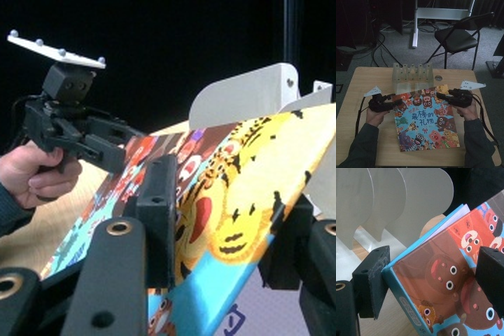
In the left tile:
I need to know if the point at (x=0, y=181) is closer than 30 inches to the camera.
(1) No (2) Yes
2
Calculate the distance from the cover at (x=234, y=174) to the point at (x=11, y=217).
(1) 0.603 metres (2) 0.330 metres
2
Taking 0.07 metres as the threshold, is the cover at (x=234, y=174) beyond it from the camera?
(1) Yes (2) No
1
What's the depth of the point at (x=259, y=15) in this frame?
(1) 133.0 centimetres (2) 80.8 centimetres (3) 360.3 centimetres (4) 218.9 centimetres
1
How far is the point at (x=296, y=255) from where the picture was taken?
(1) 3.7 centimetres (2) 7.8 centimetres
2
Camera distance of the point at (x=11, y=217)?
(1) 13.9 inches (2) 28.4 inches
1
